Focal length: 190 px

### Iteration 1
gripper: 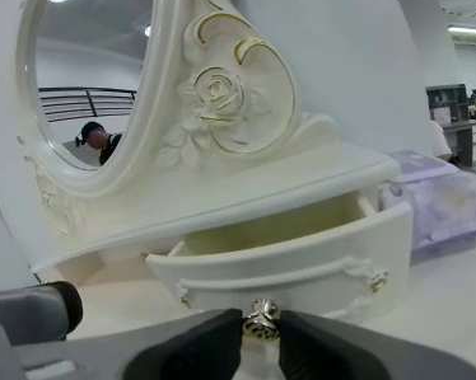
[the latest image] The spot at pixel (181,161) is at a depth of twenty-eight centimetres.

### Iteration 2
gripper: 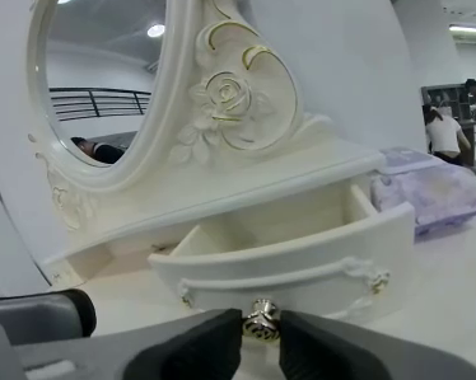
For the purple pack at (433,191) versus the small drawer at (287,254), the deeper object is the purple pack.
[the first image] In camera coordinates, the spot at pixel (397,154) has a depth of eighteen centimetres.
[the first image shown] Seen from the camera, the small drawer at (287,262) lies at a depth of ten centimetres.
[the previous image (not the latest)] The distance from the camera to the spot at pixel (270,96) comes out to twenty-two centimetres.
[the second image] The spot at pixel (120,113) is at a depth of five hundred forty-three centimetres.
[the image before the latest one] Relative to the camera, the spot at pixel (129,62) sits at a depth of four hundred fifty-four centimetres.
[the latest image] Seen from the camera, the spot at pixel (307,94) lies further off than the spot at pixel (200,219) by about seven centimetres.
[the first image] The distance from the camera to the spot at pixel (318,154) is twenty-one centimetres.
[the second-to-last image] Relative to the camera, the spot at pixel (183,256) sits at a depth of fifteen centimetres.
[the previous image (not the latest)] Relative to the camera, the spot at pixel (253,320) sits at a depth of nine centimetres.
